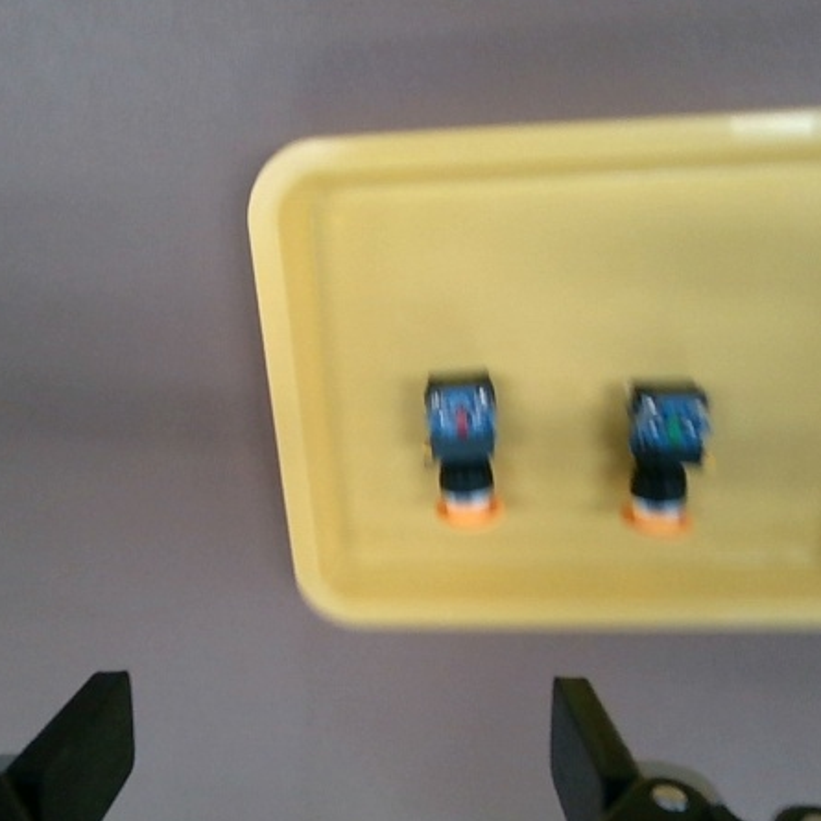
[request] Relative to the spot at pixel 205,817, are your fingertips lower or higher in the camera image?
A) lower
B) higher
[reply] B
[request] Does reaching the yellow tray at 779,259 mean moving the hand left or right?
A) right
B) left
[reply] A
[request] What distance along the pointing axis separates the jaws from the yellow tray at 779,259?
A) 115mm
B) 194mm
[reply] B
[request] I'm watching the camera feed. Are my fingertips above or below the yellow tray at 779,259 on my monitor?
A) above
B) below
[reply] B
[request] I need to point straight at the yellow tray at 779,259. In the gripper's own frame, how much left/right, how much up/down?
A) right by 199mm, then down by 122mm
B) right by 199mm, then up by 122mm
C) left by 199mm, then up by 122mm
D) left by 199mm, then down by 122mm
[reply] B
